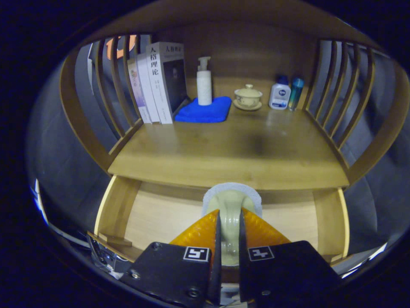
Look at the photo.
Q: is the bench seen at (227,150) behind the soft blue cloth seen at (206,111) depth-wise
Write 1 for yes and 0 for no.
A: 0
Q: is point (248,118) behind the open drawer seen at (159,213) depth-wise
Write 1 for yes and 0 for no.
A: 1
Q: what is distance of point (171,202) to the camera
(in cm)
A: Around 30.9 cm.
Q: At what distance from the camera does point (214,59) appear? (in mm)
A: Around 324 mm.
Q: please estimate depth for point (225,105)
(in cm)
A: Around 37.5 cm.
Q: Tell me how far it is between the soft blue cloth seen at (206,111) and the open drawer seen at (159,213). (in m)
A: Around 0.321 m.
